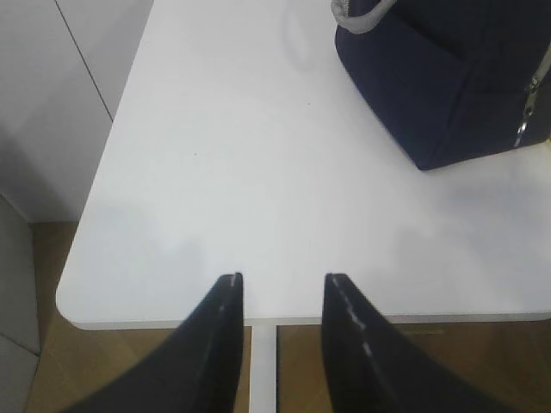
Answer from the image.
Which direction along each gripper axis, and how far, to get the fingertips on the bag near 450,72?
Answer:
right: 133 millimetres / up: 43 millimetres / forward: 249 millimetres
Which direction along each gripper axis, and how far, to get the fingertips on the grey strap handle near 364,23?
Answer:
right: 70 millimetres / up: 80 millimetres / forward: 289 millimetres
